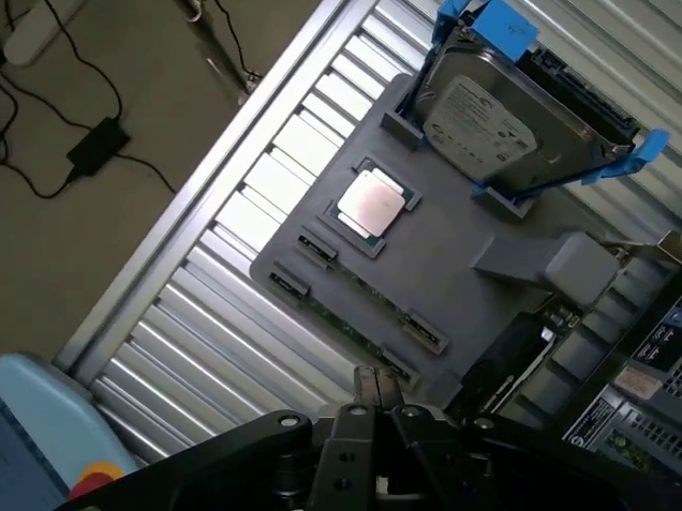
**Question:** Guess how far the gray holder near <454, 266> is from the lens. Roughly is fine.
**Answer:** It's roughly 34 cm from the lens.

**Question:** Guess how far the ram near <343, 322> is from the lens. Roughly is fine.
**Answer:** It's roughly 34 cm from the lens.

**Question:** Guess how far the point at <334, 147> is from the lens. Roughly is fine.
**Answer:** It's roughly 35 cm from the lens.

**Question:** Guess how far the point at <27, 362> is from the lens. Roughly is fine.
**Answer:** It's roughly 31 cm from the lens.

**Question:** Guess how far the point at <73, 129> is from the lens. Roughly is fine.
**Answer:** It's roughly 117 cm from the lens.

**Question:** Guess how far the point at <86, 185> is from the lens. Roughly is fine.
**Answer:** It's roughly 118 cm from the lens.

